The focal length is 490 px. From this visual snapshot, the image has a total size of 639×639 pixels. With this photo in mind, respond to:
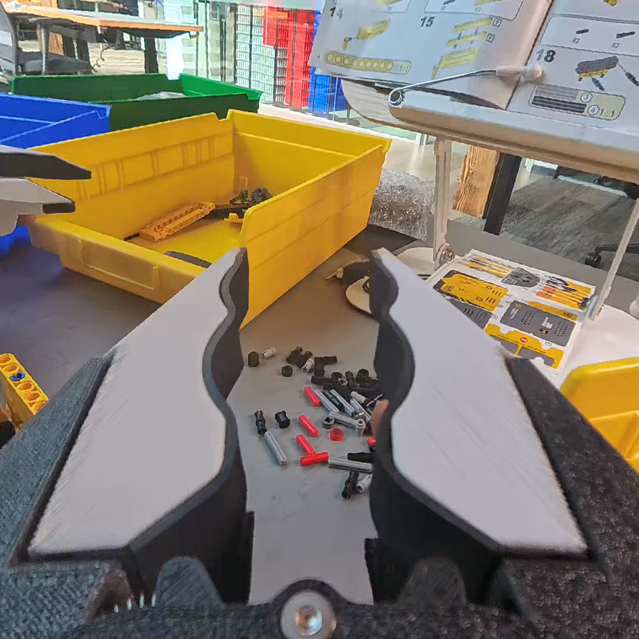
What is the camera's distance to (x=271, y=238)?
354mm

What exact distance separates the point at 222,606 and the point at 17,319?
0.378m

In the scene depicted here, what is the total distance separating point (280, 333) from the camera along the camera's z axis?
37.8cm

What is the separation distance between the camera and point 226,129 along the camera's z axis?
23.20 inches

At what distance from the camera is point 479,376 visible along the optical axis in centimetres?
9.0

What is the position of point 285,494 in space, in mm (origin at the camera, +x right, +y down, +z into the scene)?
(-18, 89, 256)

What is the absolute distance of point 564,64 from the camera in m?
0.301

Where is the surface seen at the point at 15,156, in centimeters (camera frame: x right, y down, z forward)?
(-18.9, -10.2, 29.8)

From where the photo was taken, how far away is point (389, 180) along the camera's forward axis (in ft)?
1.935

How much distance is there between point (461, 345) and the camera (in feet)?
0.319

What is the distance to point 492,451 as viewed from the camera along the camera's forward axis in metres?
0.076

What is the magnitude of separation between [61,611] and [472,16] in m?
0.375

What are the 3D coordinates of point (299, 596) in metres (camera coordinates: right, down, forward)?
(-0.002, 0.031, 0.056)

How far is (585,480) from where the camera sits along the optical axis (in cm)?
7.2
